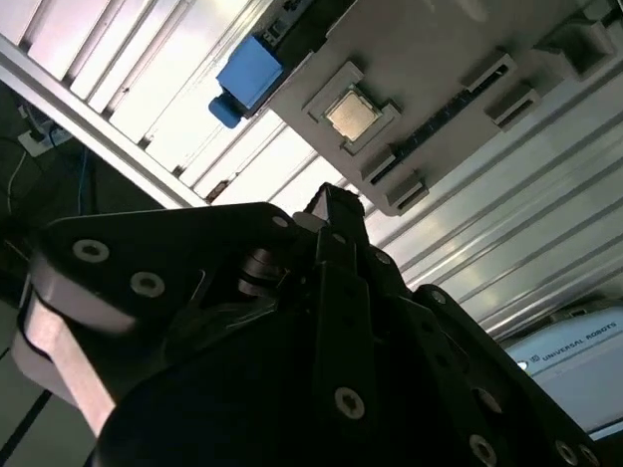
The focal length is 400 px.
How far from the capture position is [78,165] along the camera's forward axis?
1.249 m

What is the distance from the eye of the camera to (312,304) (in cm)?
9.2

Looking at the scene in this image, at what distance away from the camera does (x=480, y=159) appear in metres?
0.364

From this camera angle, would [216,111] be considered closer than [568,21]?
Yes

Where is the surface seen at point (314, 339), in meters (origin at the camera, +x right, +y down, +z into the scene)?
(0.001, 0.021, 0.079)

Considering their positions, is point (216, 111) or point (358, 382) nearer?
point (358, 382)

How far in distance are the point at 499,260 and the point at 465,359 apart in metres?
0.347

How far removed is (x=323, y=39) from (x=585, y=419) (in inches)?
22.68

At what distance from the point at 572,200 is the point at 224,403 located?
41.8cm

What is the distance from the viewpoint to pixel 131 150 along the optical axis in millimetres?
373

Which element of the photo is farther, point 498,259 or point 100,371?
point 498,259

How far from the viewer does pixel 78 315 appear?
7.2cm

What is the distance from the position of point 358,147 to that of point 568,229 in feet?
0.771

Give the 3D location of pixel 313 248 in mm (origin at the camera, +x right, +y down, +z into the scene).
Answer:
(1, 5, 123)

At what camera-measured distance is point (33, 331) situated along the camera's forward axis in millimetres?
78

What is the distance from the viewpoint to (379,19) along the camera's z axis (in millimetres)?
300

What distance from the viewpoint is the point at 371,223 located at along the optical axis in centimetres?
40.4

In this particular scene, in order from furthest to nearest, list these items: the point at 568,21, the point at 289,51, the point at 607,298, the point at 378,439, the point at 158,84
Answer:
the point at 607,298
the point at 158,84
the point at 568,21
the point at 289,51
the point at 378,439

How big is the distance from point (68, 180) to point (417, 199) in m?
1.293

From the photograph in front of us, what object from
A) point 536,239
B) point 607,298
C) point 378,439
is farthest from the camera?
point 607,298

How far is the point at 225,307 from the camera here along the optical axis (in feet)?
0.329

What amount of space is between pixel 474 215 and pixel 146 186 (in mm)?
329

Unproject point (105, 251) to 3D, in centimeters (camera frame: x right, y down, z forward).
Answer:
(-4.1, 0.4, 7.8)
